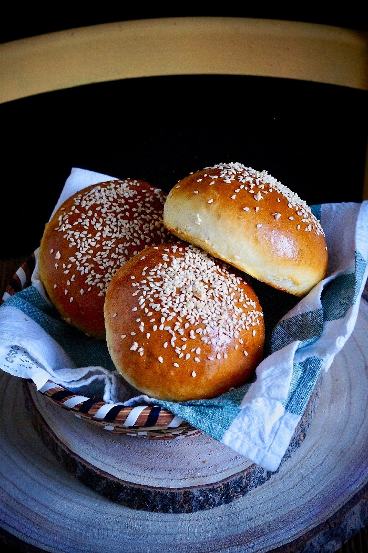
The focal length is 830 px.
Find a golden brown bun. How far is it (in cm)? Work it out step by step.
Position in the image: (250, 225)
Opposite edges: (176, 185), (326, 267)
Size in pixels = √((326 - 176)² + (267 - 185)²) = 171 px
Real size ≈ 10.3 cm
Depth = focal length · real size / size in pixels = 830 · 10.3 / 171 = 50.0 cm
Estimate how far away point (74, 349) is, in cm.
53.5
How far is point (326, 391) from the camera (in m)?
0.554
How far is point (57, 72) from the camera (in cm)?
65.5
